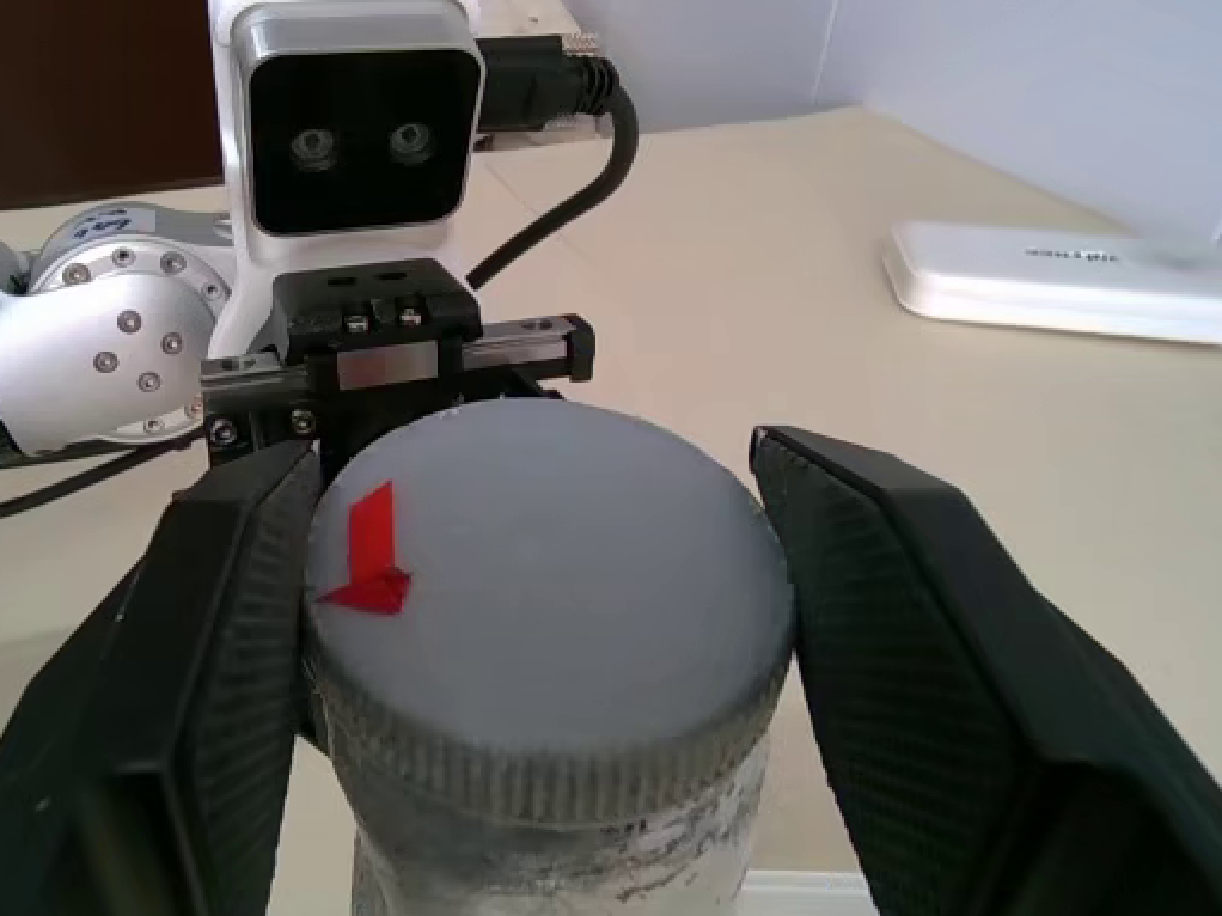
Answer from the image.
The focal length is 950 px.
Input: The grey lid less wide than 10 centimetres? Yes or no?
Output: Yes
